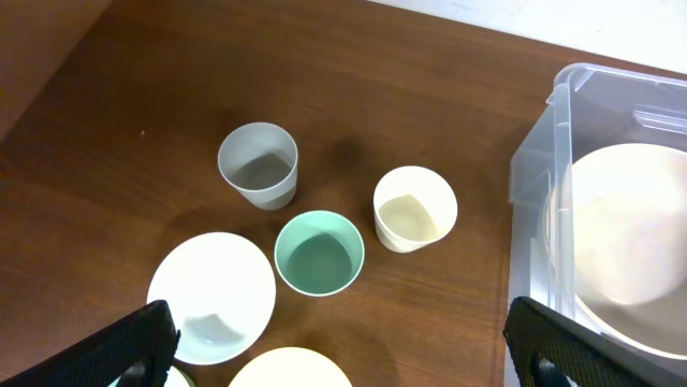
- Is the gripper currently to the right of the green cup at (320, 247), so that it must move left? Return a boolean.
- True
- Is my hand nearer to the grey cup at (259, 151) or to the container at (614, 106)?
- The grey cup
- I'm aiming for the white bowl at (213, 280): left or right from here?
- Left
- Measured only along the gripper's pointing direction, how far away from the fingertips is the green cup at (320, 247)?
- 24.5 cm
- What depth would a depth sensor at the camera report for the white bowl at (213, 280)?
- 37.3 cm
